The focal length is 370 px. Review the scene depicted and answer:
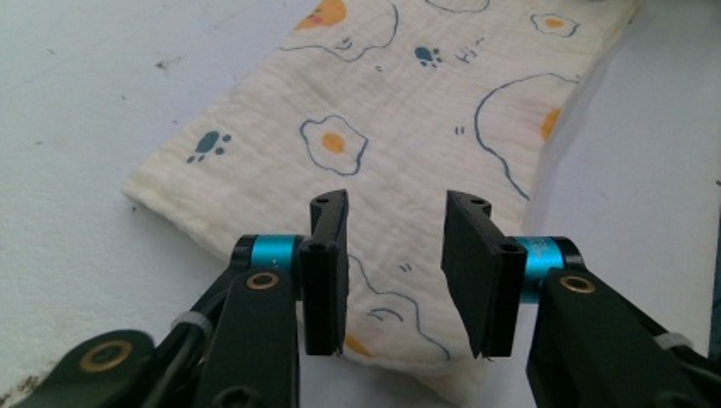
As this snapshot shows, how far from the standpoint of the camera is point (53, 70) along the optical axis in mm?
182

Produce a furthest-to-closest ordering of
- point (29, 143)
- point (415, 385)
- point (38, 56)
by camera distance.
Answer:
point (38, 56) → point (29, 143) → point (415, 385)

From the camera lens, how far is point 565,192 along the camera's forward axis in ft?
0.53

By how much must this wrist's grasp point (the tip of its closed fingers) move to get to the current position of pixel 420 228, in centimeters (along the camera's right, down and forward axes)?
(1.4, 0.2, 3.2)

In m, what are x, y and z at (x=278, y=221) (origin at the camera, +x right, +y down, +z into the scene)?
(-0.028, 0.006, 0.125)

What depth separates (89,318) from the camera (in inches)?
4.62

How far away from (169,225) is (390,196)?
8.6cm

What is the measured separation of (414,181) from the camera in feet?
0.52

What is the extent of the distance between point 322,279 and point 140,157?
4.90 inches

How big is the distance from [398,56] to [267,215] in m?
0.12

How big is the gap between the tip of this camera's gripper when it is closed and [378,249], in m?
0.03

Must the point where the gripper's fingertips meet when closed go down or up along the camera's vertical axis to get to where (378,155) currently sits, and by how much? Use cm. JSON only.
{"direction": "up", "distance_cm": 2.9}

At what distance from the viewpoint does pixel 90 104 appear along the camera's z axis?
171mm

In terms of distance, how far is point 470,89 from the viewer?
0.19m

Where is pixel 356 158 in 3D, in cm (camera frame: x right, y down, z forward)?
(-0.2, -1.9, 15.9)

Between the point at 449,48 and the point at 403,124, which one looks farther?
the point at 449,48

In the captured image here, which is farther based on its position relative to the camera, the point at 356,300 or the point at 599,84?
the point at 599,84

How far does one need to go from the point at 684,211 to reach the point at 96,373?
212mm

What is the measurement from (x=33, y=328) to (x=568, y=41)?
28.8 centimetres

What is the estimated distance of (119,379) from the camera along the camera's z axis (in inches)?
1.90

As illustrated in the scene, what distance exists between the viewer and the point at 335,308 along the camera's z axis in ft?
0.24

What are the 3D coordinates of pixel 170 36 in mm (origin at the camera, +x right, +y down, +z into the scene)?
(-106, -93, 204)

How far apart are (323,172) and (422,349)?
0.251 feet

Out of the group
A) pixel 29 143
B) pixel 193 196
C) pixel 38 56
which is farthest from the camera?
pixel 38 56

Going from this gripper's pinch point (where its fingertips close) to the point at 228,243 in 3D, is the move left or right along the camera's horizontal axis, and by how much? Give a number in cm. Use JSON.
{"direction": "left", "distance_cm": 5.4}

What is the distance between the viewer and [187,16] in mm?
216

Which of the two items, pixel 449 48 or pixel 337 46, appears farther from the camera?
pixel 449 48
